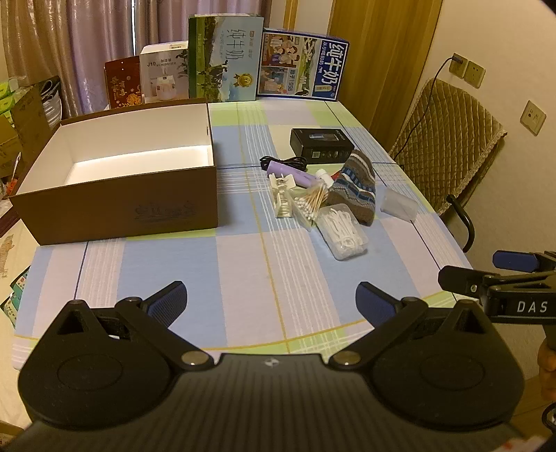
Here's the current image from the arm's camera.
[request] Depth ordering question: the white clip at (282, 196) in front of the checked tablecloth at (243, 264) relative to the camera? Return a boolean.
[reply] False
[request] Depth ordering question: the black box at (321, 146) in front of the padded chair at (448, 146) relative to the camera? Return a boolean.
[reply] True
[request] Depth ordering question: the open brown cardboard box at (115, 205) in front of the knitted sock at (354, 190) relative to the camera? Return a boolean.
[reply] True
